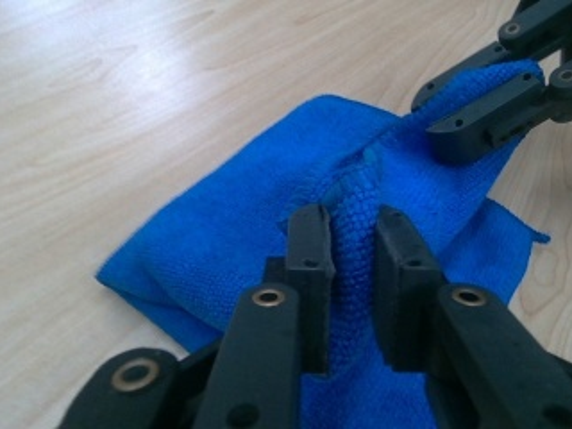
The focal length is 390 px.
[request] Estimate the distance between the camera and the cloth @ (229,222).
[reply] 0.164 m.
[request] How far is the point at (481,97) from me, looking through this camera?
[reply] 0.135 m.
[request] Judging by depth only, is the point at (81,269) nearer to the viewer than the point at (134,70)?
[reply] Yes.
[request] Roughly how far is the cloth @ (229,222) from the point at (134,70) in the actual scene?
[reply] 0.144 m.
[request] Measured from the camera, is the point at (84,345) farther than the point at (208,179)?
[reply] No.
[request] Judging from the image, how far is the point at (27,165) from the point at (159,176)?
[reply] 0.064 m.
